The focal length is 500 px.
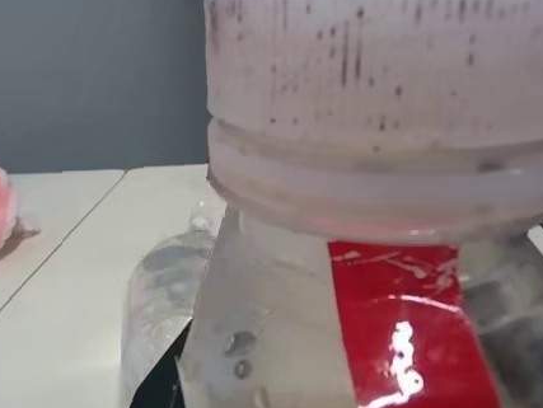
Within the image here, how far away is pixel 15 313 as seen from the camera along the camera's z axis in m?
0.333

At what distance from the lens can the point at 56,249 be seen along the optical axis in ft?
1.361

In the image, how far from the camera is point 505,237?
0.190ft

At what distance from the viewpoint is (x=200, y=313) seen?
0.213 feet

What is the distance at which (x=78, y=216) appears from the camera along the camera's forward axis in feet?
1.550

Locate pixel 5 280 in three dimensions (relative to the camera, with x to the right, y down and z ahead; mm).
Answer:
(-191, 56, 373)

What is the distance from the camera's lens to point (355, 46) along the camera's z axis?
54 millimetres

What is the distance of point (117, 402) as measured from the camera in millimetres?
247

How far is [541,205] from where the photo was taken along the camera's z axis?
0.058 metres

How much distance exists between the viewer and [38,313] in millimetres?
330
